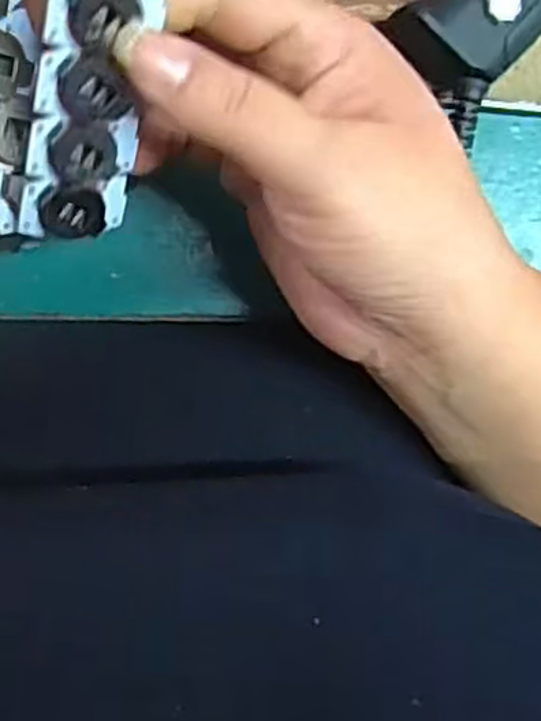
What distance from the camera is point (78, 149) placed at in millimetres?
223

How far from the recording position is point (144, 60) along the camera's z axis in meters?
0.205

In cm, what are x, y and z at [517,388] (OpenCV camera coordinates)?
(6.6, 0.6, 24.8)

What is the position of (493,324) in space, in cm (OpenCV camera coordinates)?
(5.8, -1.0, 23.7)

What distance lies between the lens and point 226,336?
30.0 centimetres

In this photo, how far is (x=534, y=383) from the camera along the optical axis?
24.7 cm

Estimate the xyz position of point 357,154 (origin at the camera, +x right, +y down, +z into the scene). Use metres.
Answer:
(0.020, -0.048, 0.207)

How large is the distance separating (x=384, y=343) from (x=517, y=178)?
105 mm

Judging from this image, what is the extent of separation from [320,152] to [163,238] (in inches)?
4.04

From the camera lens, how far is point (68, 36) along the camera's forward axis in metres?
0.203

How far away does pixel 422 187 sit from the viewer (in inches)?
8.51

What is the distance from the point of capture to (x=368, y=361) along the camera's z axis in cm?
25.8

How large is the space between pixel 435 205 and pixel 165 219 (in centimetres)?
10.8

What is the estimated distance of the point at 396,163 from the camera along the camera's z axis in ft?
0.693

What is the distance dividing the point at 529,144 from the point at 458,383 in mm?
113

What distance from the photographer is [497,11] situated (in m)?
0.269
